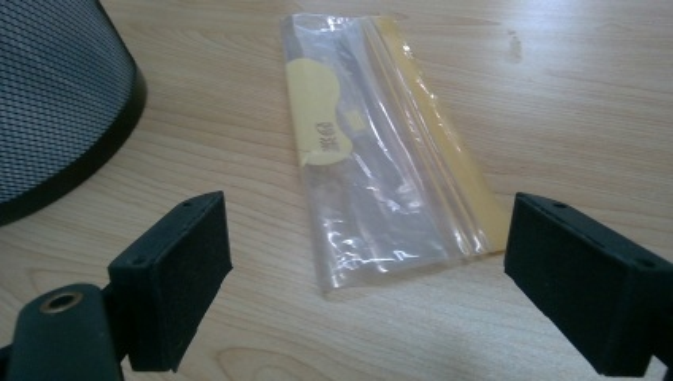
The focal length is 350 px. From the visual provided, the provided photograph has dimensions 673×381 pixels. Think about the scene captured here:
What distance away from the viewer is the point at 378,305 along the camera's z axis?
0.149 m

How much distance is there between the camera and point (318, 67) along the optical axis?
0.242 meters

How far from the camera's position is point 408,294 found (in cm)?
15.0

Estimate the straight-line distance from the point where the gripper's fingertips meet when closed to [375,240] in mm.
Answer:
56

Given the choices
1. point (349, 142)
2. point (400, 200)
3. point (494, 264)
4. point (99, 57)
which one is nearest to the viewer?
point (494, 264)

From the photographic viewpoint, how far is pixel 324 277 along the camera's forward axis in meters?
0.160

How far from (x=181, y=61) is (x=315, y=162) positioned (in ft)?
0.602

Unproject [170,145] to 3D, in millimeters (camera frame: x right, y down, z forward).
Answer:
(-111, -30, 231)

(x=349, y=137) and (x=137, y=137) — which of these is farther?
(x=137, y=137)

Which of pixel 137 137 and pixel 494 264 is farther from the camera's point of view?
pixel 137 137

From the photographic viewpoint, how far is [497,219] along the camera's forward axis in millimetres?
164

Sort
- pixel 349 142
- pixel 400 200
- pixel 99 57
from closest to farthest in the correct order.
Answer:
1. pixel 400 200
2. pixel 349 142
3. pixel 99 57

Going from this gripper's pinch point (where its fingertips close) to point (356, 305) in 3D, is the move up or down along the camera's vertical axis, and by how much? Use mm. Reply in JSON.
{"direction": "down", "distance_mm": 44}

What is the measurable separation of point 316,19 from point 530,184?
8.29 inches

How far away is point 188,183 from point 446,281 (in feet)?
0.511

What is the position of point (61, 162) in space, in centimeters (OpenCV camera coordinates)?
(-16.8, -1.7, 20.9)

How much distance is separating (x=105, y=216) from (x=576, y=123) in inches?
10.84

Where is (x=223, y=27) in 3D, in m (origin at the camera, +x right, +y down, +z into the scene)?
(-0.103, -0.148, 0.314)

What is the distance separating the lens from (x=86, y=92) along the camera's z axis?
0.707 feet

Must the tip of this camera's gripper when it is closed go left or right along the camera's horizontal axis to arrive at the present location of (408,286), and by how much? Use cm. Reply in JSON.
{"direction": "right", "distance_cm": 2.3}

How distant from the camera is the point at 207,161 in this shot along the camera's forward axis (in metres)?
0.217

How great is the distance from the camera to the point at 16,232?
0.672ft

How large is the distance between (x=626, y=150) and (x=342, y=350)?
0.572ft

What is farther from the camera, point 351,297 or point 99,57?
point 99,57

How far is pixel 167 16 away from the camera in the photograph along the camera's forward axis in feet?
1.126

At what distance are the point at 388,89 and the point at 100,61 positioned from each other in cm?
19.1

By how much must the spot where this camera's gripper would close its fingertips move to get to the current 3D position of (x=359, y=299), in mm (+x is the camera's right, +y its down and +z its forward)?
(2, 42, 40)
